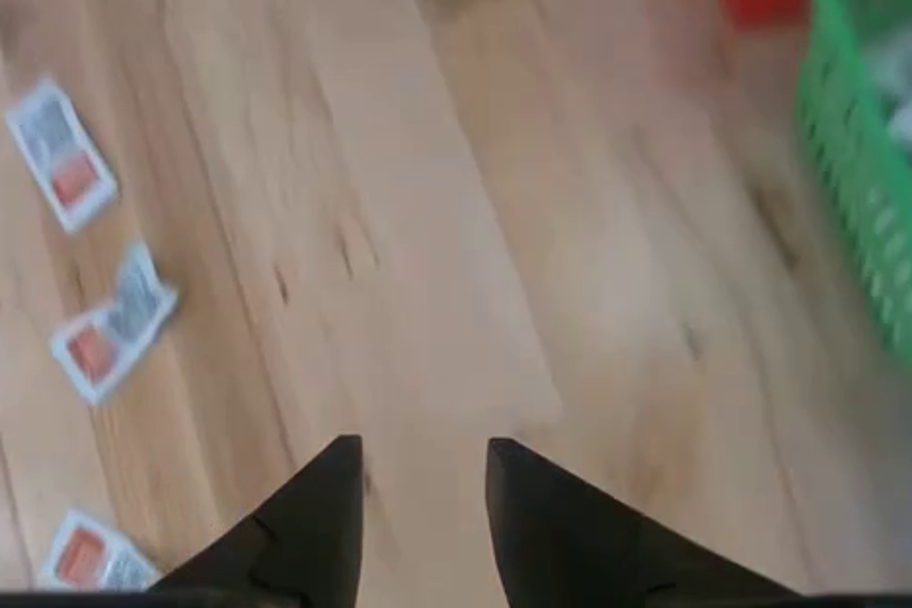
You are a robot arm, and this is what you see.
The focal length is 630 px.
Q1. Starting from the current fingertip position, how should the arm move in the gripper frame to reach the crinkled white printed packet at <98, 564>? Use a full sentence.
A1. Your fingertips get to the crinkled white printed packet at <98, 564> if you move the hand 11.5 centimetres left, 10.8 centimetres down and 10.5 centimetres forward.

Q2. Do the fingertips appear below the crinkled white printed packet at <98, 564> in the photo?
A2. No.

